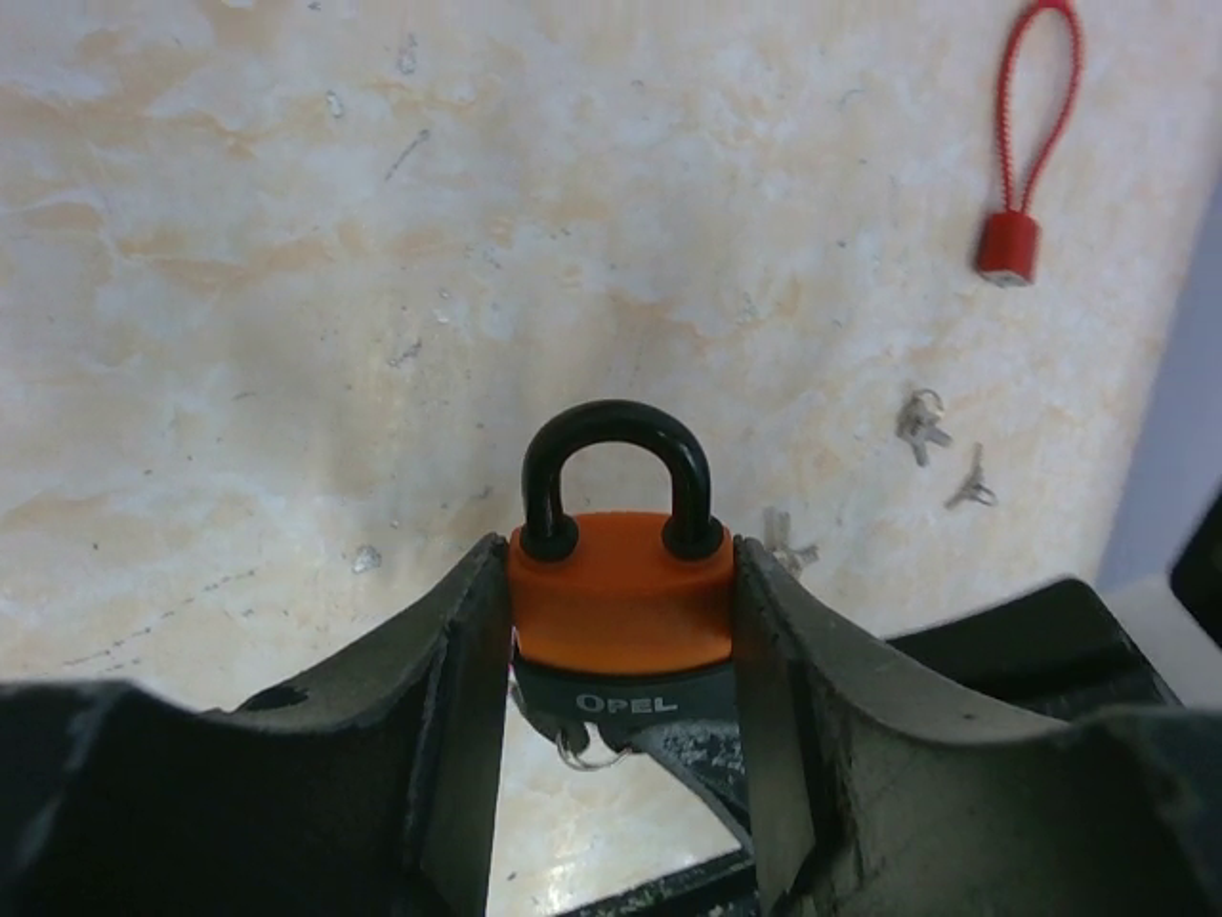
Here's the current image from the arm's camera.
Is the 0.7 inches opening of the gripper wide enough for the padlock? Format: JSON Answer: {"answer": false}
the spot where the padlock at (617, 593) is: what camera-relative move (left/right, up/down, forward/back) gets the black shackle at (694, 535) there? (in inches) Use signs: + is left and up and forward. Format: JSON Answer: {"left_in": 0.5, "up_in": -0.4, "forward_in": -0.1}
